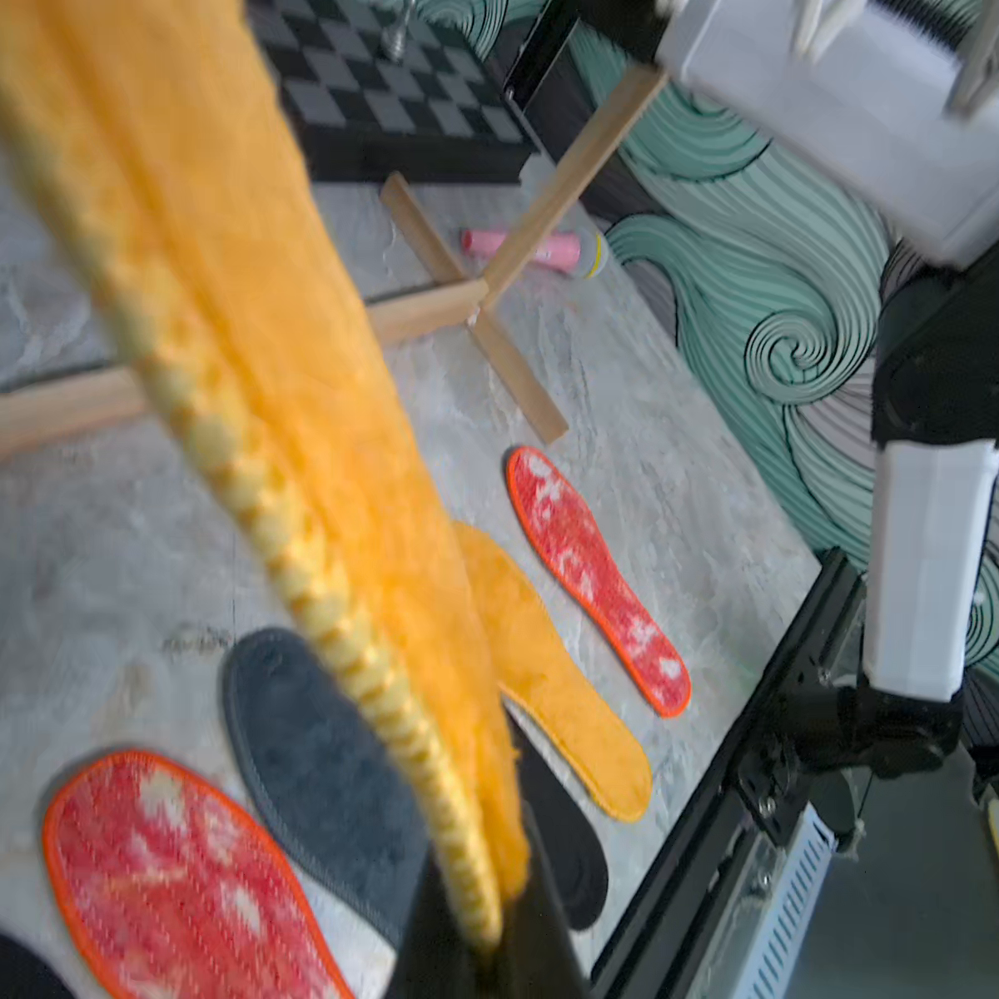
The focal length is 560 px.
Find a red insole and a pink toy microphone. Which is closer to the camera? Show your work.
Red insole: pixel (553, 511), depth ≈ 46.9 cm
Pink toy microphone: pixel (575, 255), depth ≈ 60.4 cm
Compare the depths: 46.9 < 60.4
Closer to the camera: red insole
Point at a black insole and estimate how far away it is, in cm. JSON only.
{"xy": [331, 796], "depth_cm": 29.6}
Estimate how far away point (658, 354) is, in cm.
68.3
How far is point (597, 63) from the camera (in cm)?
71.9
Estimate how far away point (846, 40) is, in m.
0.25
